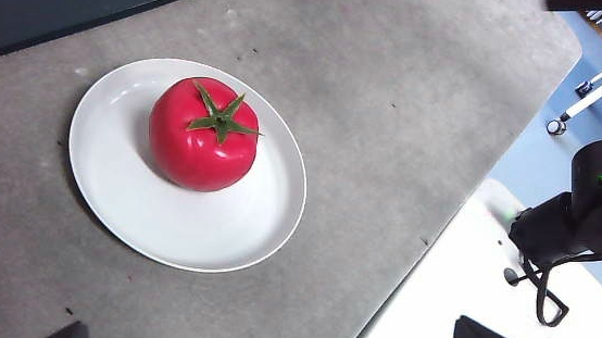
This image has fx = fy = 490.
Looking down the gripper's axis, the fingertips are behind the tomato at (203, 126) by 23.6 cm.
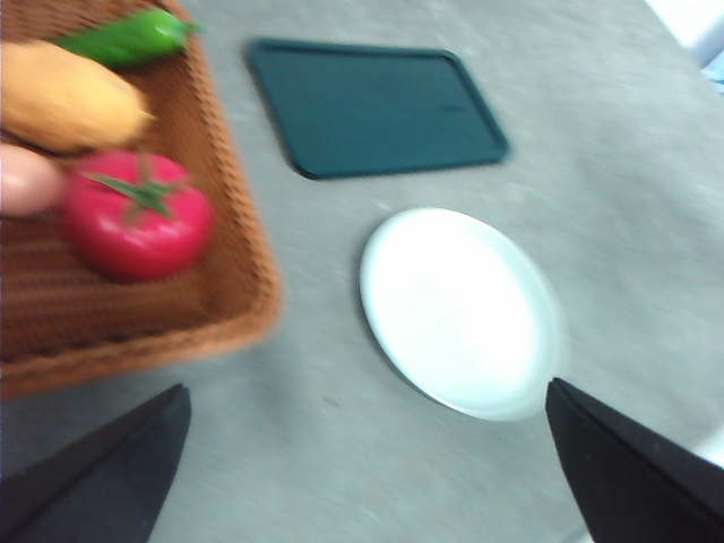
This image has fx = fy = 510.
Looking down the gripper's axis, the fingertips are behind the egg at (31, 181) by 20.3 cm.
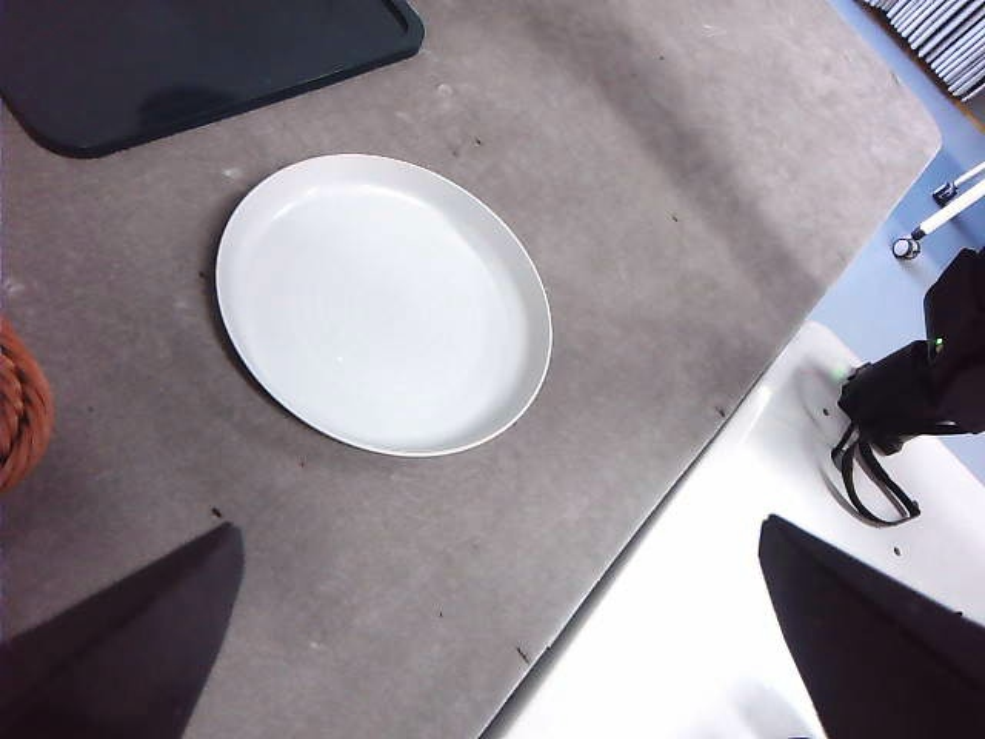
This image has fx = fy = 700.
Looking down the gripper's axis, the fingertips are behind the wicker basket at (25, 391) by 12.0 cm.
